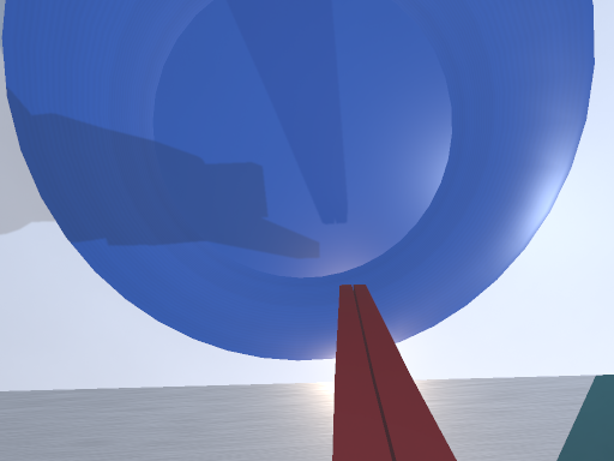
Where along the depth axis is the surface at (116,43), counting from the camera? (Unit: metres) Just the number.
0.113
Roughly how far is the plate at (298,151) from the surface at (24,196) in the actual scene? (Unit: metres) Just the number.
0.129
What's the distance from my viewpoint to the plate at (298,151)? (Unit: metres) Just the number.
0.136
